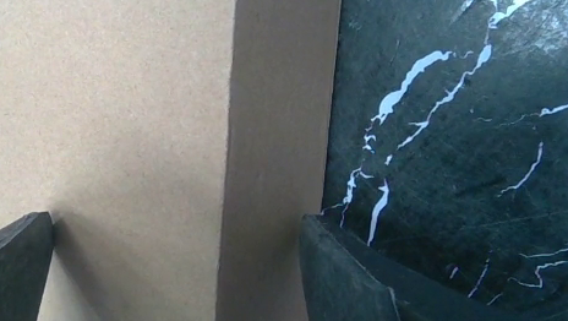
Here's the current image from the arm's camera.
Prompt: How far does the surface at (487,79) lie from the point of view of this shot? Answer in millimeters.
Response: Roughly 150 mm.

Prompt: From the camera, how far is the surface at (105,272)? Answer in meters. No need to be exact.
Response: 0.13 m, roughly.

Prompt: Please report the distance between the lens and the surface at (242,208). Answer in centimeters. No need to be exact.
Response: I'd say 12 cm.

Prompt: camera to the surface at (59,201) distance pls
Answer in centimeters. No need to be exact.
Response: Close to 14 cm.

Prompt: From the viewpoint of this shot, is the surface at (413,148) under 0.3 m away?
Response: Yes.

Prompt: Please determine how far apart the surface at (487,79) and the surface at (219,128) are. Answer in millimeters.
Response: Around 78 mm.

